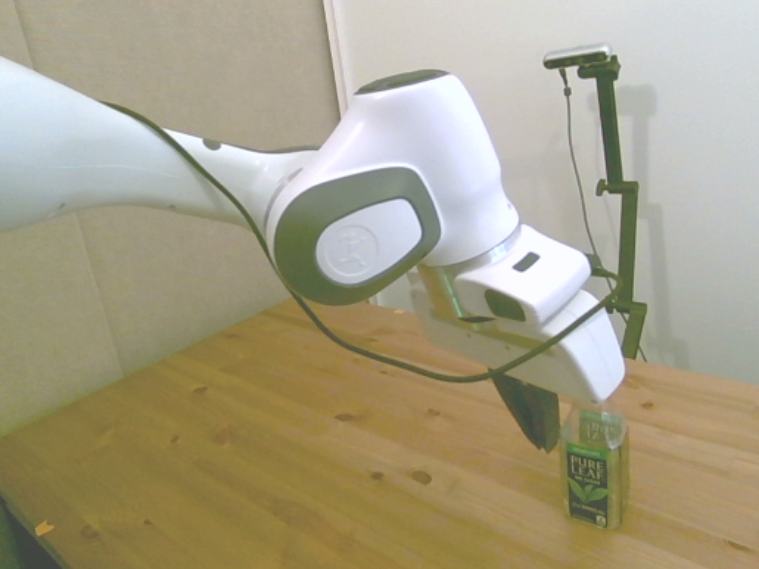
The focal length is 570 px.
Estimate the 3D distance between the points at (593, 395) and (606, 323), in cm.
5.0
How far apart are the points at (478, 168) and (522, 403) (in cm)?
23.0
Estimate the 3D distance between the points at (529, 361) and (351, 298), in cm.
15.2
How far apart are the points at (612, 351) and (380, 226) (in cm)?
18.2
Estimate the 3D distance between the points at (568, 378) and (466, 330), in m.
0.10
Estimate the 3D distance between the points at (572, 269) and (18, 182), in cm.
33.7
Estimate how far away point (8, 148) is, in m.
0.30
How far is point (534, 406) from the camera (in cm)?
47.5
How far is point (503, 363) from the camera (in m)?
0.46
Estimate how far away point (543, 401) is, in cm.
46.9
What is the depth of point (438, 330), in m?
0.52
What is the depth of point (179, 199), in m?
0.43
